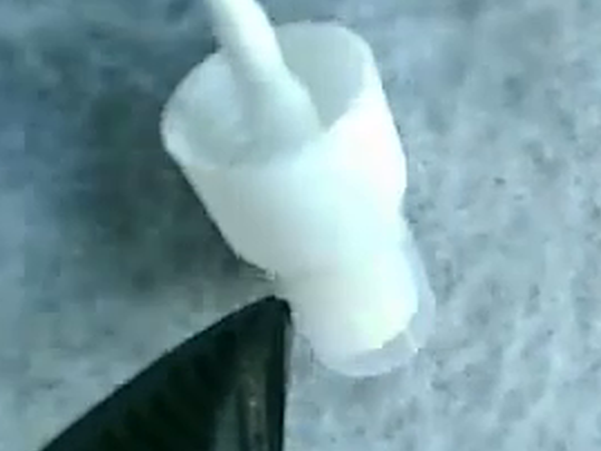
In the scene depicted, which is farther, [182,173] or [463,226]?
[463,226]

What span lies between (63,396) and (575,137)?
80mm

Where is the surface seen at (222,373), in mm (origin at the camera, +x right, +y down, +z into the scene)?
(-8, 15, 108)

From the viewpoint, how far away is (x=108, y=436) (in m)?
0.098

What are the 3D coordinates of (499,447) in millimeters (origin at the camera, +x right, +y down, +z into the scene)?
(32, 36, 165)

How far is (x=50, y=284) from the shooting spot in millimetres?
114

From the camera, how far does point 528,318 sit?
15.7cm

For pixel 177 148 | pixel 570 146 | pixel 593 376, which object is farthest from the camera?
pixel 593 376

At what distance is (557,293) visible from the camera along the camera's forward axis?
15.8 cm

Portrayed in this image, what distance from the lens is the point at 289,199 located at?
0.329 ft

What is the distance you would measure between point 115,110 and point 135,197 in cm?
1.1

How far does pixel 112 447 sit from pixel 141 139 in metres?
0.034

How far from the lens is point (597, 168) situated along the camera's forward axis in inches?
5.99

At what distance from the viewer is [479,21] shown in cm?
12.9

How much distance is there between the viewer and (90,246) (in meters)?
0.115

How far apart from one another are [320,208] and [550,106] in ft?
0.180

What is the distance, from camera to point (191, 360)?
0.109 meters

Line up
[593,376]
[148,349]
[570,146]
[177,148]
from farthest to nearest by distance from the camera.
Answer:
1. [593,376]
2. [570,146]
3. [148,349]
4. [177,148]

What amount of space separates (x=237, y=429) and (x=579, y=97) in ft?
0.234

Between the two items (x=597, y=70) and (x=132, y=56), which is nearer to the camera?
(x=132, y=56)

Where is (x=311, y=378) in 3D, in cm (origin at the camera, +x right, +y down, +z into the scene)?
(0.2, 2.1, 13.9)

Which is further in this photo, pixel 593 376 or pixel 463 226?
pixel 593 376
